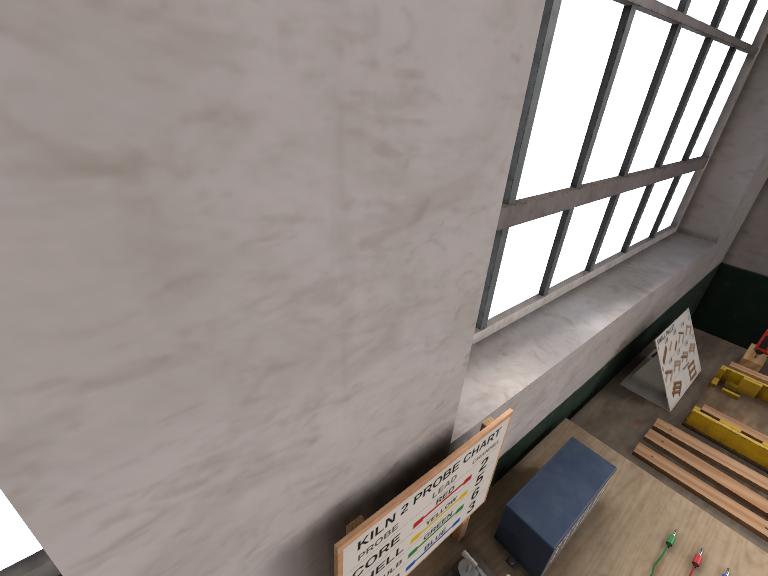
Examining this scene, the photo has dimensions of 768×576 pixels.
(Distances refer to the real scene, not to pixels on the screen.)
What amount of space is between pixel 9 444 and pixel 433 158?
457mm

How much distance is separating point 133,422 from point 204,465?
0.350ft

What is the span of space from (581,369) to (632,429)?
1.180 ft

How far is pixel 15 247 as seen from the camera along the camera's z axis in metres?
0.237

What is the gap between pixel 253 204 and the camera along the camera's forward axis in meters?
0.323

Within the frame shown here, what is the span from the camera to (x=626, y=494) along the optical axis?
3.693 feet

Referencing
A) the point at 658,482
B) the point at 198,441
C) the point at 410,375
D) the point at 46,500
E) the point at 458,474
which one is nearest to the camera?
the point at 46,500

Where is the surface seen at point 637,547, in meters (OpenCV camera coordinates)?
(0.671, 0.686, 0.996)

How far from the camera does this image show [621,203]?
1.541 metres

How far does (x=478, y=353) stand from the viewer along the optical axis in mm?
1112

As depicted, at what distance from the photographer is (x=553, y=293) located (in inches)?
54.87

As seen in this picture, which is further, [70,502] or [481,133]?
[481,133]

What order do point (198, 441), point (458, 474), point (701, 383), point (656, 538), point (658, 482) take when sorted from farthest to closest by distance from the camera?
point (701, 383) > point (658, 482) > point (656, 538) > point (458, 474) > point (198, 441)

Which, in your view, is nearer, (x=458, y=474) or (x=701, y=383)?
(x=458, y=474)

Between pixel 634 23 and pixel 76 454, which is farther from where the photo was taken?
pixel 634 23

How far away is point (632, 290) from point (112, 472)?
5.680 feet

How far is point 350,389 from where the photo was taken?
1.701 ft

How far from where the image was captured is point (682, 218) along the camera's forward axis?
2180 millimetres

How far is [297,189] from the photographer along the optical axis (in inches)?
13.53

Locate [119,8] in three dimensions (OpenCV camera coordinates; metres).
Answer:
(-0.156, -0.165, 0.223)

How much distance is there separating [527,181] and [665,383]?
1.088 meters

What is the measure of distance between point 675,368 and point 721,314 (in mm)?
1596

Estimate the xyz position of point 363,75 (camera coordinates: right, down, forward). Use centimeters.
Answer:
(-1.8, -19.1, 33.9)
